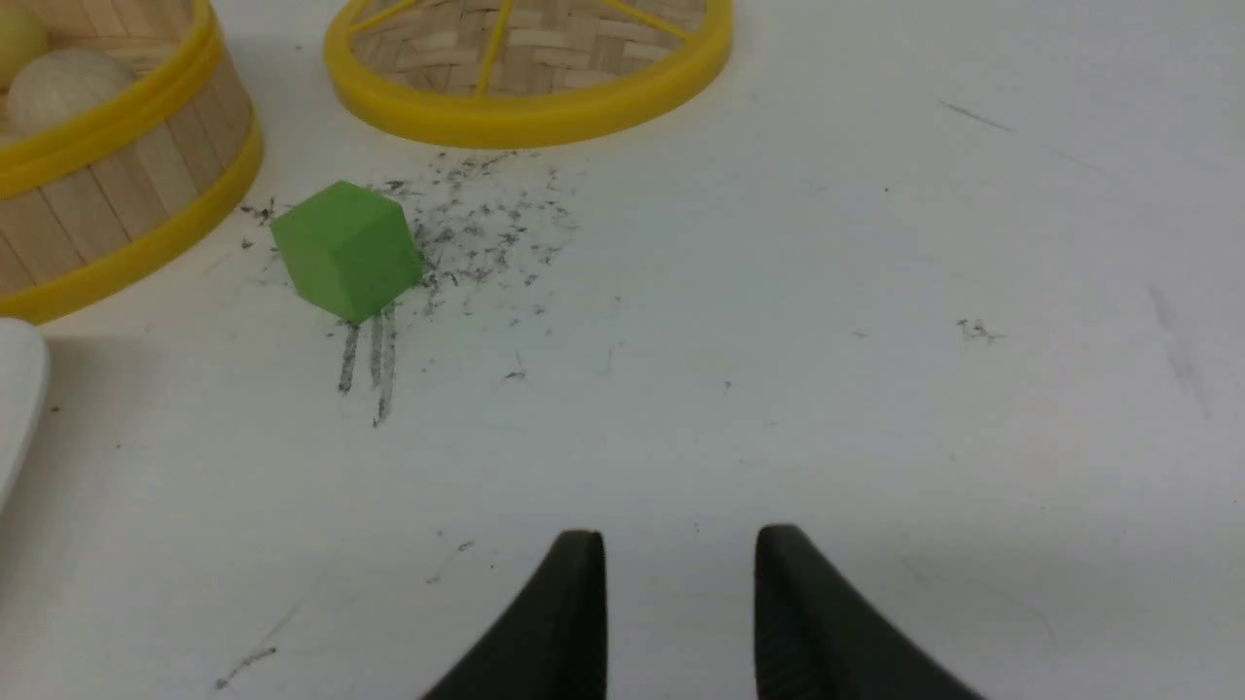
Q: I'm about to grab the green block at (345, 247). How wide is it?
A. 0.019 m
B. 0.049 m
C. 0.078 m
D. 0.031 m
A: B
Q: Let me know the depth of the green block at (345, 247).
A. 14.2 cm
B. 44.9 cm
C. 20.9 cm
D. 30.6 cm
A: D
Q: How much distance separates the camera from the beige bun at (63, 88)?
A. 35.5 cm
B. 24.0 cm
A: A
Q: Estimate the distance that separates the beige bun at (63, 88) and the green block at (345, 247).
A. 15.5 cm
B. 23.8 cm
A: A
